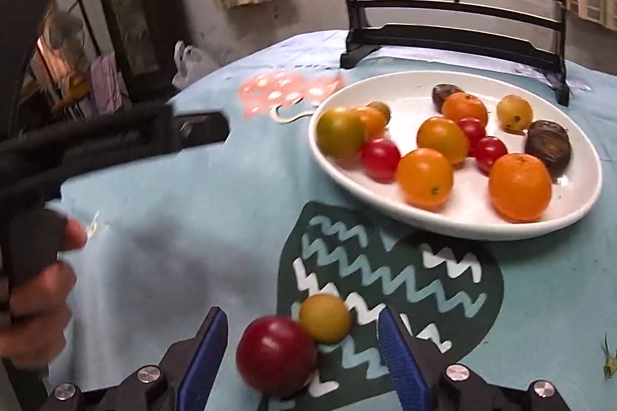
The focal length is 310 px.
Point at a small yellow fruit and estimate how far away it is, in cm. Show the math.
Pixel: (324, 317)
Opposite edges: (309, 297), (342, 338)
Apparent size = sqrt((342 - 309)^2 + (338 - 297)^2) = 53 px
Real size: about 2.7 cm
Depth = focal length * real size / apparent size = 310 * 2.7 / 53 = 15.8 cm
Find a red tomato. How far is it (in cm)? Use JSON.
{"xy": [380, 157], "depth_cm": 21.3}
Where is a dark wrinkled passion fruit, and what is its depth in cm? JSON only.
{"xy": [547, 138], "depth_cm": 18.5}
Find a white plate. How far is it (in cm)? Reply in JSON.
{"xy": [468, 196], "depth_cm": 20.1}
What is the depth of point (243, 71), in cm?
48.2
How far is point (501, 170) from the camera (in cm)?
16.7
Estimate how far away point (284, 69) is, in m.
0.460
